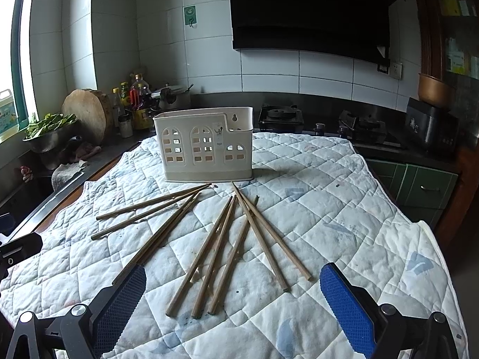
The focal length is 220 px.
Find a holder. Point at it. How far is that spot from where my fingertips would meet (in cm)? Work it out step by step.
Where the fingertips would meet: at (232, 264), depth ≈ 12.9 cm
Holder: at (205, 144), depth ≈ 39.9 cm
Forward = object depth − fingertip depth = 39.9 − 12.9 = 27.0 cm
Right of the fingertips ≈ -4.8 cm
Down from the fingertips ≈ -15.3 cm
Total distance = √(forward² + right² + down²) = √(27.0² + (-4.8)² + (-15.3)²) = 31.4 cm
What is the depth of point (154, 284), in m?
0.244
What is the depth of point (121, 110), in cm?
90.9
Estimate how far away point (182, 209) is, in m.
0.360
